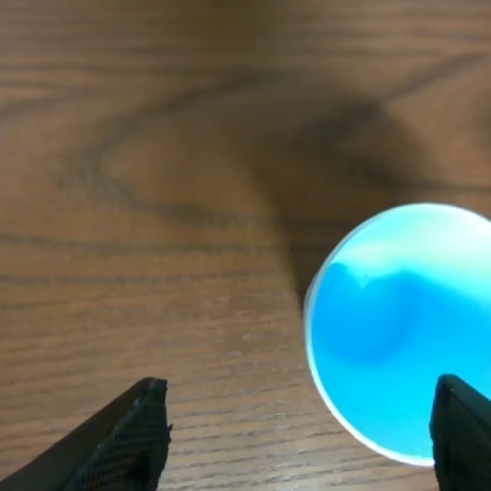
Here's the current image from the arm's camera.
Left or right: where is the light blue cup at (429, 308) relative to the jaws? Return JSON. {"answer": "right"}
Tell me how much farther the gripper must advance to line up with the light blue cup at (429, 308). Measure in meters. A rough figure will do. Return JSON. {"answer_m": 0.10}
